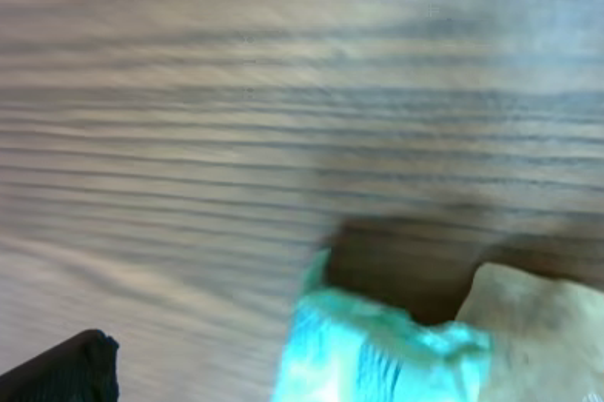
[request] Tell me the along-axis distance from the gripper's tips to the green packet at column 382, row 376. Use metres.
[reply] Something like 0.043 metres.
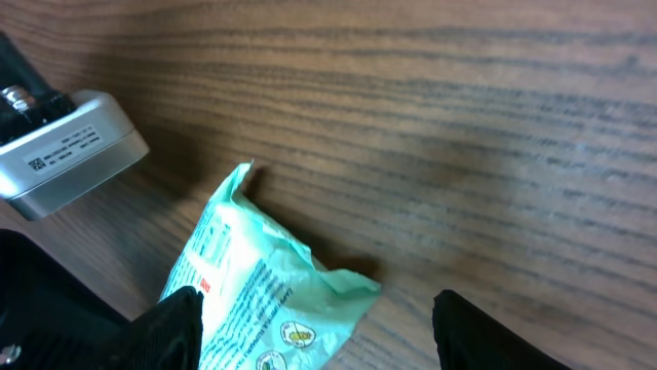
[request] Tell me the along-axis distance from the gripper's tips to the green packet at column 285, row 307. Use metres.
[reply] Something like 0.017 metres.
